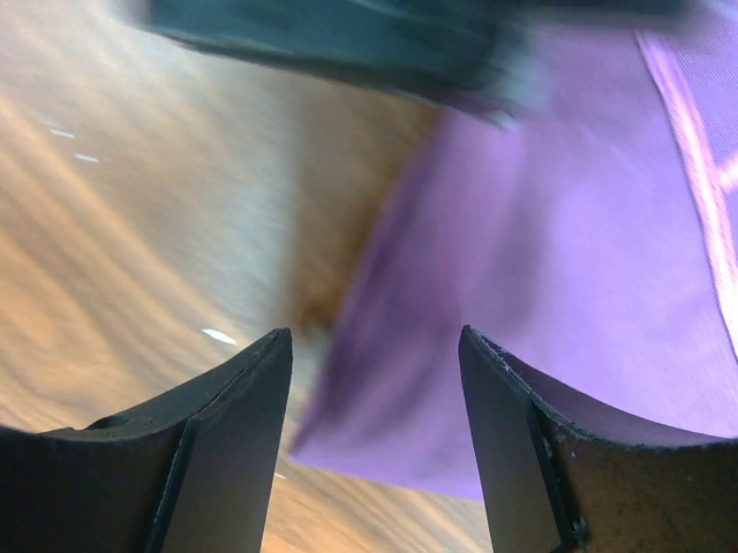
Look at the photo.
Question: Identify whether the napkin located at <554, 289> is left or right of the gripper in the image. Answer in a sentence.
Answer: With the gripper as reference, the napkin located at <554, 289> sits to the right.

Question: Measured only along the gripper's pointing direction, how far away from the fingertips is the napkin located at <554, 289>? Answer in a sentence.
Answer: The along-axis distance from the fingertips to the napkin located at <554, 289> works out to 0.7 inches.

